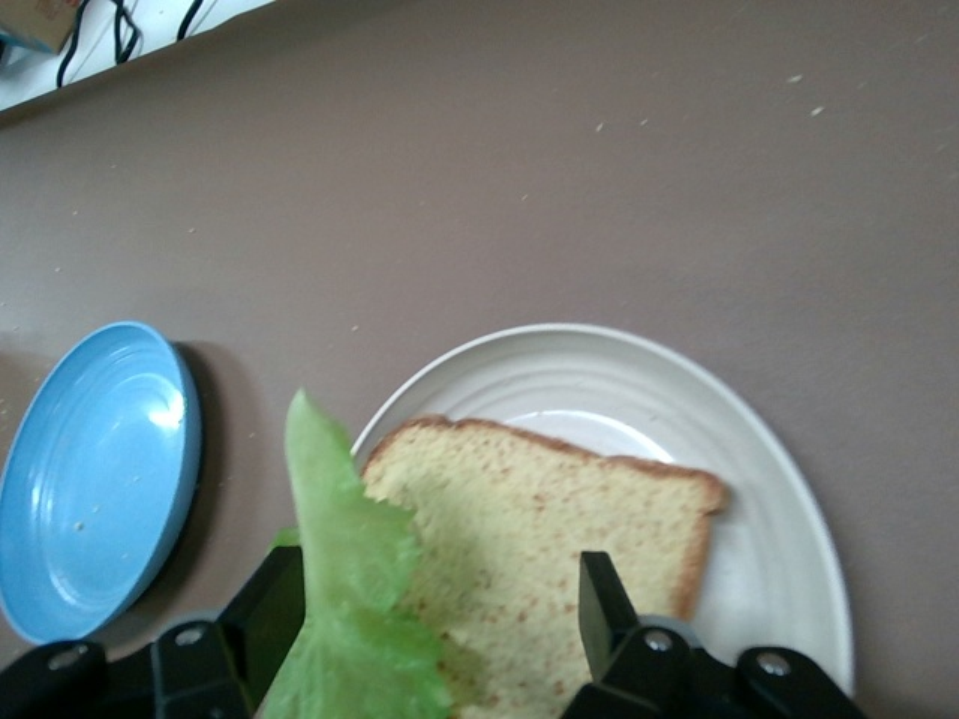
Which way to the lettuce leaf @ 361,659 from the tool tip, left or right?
Left
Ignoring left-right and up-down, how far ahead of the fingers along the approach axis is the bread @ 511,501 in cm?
5.6 centimeters
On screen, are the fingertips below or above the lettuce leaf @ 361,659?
Above
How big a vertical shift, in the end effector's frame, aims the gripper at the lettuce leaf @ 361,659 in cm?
2.8 centimeters down
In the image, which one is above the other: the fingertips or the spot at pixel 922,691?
The fingertips
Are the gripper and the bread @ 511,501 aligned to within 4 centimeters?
Yep
